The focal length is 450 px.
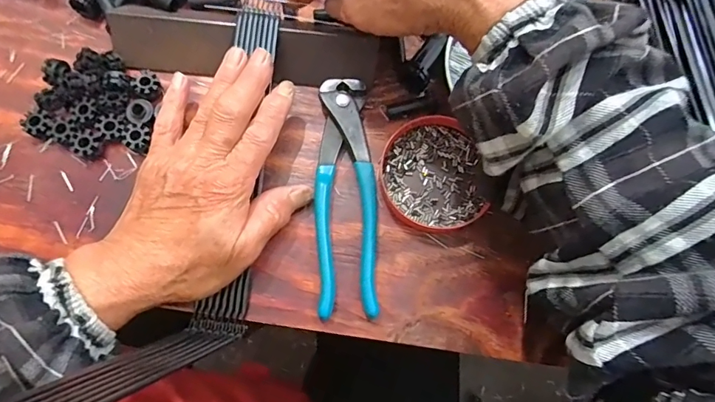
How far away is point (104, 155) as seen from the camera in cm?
31.2

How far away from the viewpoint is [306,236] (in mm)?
303

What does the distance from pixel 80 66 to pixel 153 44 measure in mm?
52

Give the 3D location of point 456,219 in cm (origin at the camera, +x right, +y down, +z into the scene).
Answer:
(6.8, 1.2, 30.5)

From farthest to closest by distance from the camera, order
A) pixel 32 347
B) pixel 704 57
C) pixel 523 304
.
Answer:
pixel 704 57
pixel 523 304
pixel 32 347

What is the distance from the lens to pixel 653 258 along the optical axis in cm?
19.0

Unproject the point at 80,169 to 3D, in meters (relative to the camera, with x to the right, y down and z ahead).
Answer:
(-0.193, -0.022, 0.310)

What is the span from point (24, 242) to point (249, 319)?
0.160 metres

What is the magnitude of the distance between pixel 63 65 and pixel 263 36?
0.144 m

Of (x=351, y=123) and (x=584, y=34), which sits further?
(x=351, y=123)

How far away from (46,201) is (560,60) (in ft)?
1.068

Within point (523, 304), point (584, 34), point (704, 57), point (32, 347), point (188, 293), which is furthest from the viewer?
point (704, 57)

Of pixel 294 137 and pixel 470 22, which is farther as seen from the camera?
pixel 294 137

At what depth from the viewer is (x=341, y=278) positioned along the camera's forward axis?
0.297 metres

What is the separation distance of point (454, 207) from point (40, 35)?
0.337 m

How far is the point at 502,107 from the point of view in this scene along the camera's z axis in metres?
0.200

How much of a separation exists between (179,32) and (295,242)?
0.597 ft

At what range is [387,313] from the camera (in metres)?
0.293

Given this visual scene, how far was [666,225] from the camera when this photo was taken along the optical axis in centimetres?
18.4

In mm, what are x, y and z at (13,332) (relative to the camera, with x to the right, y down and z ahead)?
(-157, 60, 203)

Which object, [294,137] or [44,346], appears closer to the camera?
[44,346]

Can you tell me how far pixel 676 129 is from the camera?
19.2cm

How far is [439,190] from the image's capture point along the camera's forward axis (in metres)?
0.312
